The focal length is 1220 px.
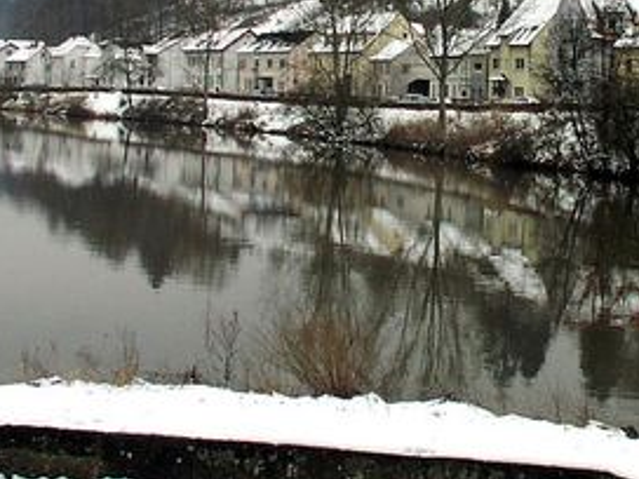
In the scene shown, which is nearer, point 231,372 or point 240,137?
point 231,372

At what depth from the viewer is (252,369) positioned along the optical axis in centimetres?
1395

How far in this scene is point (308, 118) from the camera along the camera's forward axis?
5778cm

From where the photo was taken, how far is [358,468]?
7258 mm

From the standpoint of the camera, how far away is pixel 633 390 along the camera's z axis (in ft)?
46.1

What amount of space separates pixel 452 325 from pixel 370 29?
53319mm

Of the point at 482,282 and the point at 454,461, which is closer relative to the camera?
the point at 454,461

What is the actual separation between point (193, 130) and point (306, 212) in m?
39.2

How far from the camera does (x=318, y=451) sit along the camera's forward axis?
7.33 m

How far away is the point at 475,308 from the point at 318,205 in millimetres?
14653

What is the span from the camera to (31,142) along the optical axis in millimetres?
58861

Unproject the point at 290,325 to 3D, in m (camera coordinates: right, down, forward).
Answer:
(-0.34, 1.04, 15.37)

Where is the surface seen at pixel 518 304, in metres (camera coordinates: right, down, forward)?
(3.19, 1.06, 19.65)

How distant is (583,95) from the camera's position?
136 feet

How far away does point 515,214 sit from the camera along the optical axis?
31.6 meters

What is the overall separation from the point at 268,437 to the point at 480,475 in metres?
1.28

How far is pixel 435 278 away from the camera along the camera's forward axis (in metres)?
22.1

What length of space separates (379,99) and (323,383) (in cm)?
4818

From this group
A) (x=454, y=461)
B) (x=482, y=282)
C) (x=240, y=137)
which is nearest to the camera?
(x=454, y=461)

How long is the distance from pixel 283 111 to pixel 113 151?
550 inches

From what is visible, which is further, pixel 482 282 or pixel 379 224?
pixel 379 224

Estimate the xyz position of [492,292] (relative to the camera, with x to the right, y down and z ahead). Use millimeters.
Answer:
(2912, 905, 20630)

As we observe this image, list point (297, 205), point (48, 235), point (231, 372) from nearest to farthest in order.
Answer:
point (231, 372) → point (48, 235) → point (297, 205)
